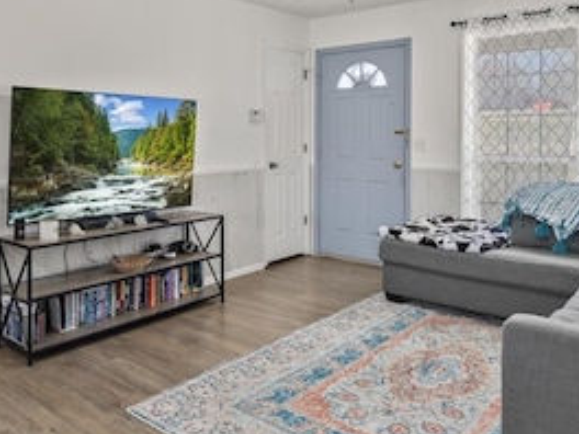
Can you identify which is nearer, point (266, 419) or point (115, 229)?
point (266, 419)

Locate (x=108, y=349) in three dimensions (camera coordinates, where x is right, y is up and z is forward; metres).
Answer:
(-1.07, -0.76, 3.39)

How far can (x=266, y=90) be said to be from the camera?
5.29 m

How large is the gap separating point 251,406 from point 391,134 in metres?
3.30

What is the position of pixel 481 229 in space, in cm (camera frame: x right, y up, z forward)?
(140, -6, 451)

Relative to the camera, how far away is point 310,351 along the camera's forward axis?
11.2 ft

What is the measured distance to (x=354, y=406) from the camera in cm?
280

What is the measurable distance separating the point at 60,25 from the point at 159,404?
2366mm

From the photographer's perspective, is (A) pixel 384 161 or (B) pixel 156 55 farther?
(A) pixel 384 161

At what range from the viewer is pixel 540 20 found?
14.7ft

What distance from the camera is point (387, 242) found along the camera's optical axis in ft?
14.3

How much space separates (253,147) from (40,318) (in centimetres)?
249

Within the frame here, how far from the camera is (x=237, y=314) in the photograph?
4.08 meters

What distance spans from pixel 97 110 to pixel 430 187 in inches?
117

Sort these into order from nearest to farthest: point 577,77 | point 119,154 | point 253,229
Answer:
point 119,154 → point 577,77 → point 253,229

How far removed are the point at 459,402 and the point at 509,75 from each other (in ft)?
9.42

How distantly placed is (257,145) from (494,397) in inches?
120

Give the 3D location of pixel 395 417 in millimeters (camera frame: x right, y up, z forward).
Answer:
(448, -862, 2720)

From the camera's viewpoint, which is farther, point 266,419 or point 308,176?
point 308,176

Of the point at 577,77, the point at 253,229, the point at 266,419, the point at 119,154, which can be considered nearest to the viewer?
the point at 266,419

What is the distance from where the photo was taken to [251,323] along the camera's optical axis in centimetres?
391

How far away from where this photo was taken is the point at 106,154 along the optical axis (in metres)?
3.57

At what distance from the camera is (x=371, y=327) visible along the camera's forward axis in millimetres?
3843
